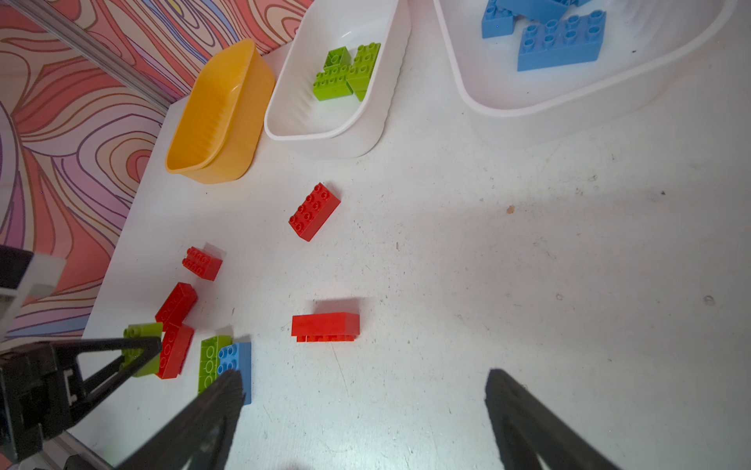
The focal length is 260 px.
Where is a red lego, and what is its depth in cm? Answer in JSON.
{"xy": [319, 204], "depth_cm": 31.9}
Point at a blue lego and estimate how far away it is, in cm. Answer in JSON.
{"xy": [561, 43], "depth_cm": 24.1}
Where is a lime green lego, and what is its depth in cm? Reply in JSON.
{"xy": [215, 343], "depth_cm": 33.2}
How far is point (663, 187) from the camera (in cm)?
19.5
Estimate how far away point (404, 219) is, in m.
0.285
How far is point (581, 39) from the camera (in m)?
0.234
